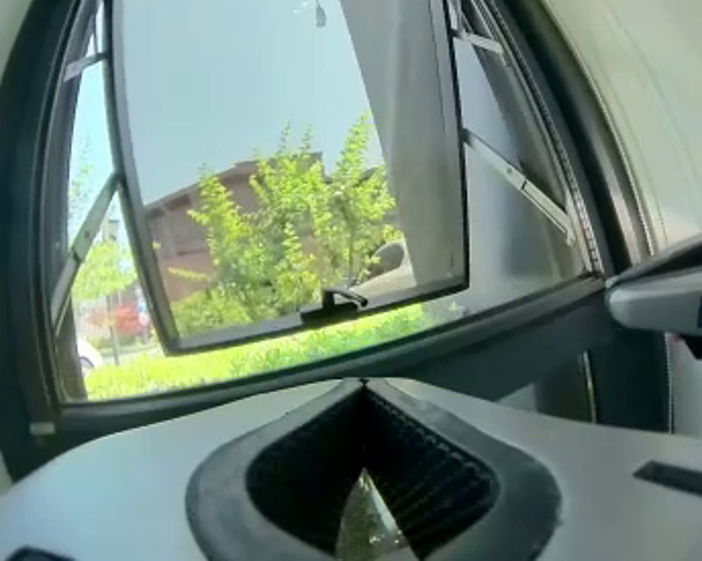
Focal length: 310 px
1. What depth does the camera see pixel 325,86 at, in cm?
48.4 centimetres.
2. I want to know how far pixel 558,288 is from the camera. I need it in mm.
335 millimetres.
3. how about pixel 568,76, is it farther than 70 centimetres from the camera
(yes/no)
No.
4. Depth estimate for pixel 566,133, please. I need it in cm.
35.2 centimetres.
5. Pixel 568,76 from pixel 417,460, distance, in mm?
530 millimetres.
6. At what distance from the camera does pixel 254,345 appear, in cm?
61.0 centimetres.
